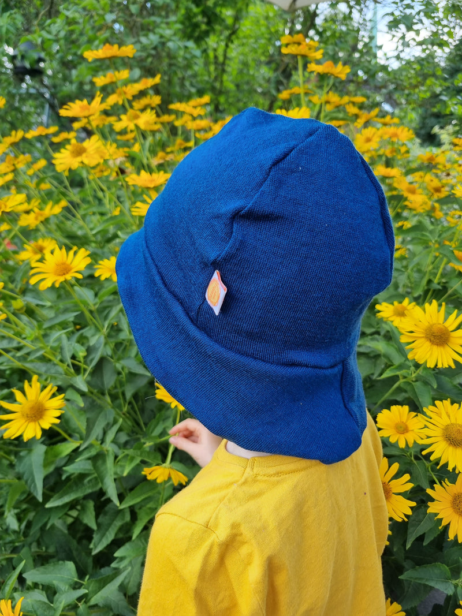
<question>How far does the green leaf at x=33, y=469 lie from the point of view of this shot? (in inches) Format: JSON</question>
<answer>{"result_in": 24.6}</answer>
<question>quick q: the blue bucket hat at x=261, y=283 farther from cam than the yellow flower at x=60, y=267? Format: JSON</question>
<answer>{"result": false}</answer>
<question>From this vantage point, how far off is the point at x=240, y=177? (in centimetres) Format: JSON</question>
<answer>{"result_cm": 38.2}</answer>
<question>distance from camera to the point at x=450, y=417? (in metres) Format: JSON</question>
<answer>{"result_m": 0.594}</answer>
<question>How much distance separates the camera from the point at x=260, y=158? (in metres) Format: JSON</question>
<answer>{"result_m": 0.381}</answer>
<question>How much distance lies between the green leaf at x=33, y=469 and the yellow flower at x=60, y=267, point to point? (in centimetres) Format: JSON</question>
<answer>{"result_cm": 21.9}</answer>
